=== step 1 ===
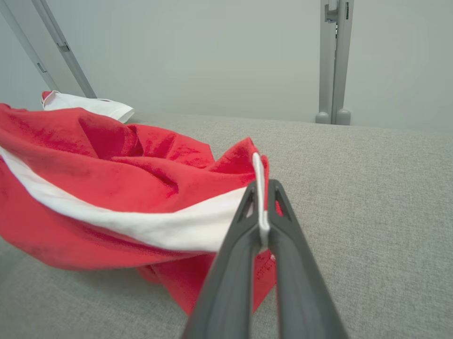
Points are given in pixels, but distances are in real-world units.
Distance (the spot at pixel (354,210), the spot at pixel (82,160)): 8.8 in
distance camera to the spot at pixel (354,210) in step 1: 7.9 in
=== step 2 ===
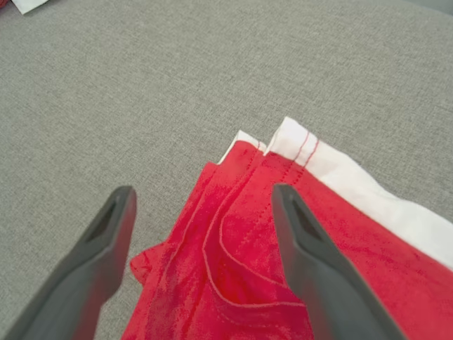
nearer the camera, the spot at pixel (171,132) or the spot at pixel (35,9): the spot at pixel (171,132)
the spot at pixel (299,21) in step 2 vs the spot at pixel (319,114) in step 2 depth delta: 1.8 in
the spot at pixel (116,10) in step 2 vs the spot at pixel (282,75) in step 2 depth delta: 2.0 in
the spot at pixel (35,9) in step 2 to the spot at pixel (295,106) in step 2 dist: 10.7 in
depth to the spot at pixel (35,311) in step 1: 8.4 in
